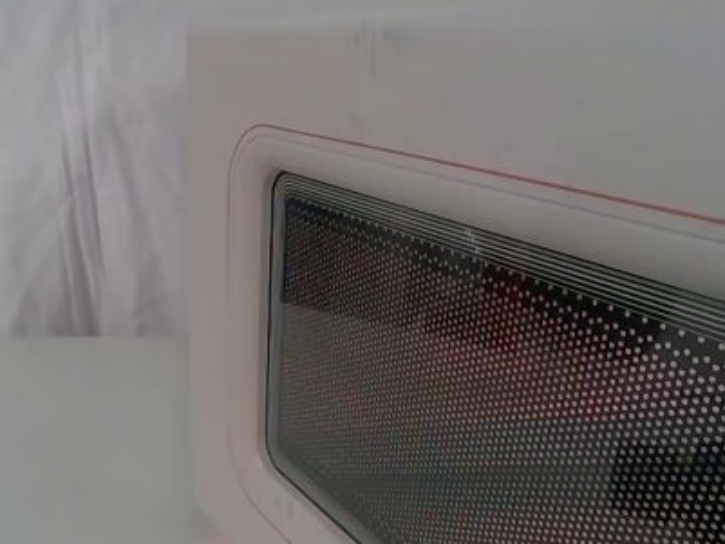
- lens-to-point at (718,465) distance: 161 mm
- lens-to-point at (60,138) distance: 627 mm
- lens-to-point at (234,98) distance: 271 mm
